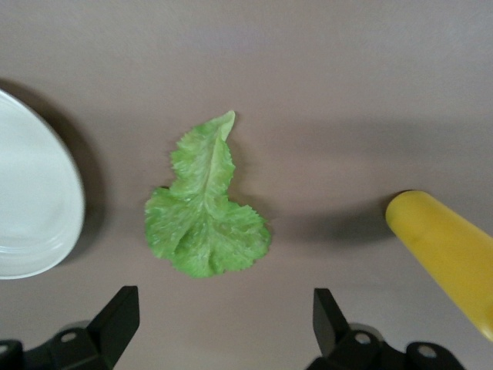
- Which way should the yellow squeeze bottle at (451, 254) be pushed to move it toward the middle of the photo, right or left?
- left
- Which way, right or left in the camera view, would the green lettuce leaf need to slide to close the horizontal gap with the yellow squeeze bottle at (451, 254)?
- right
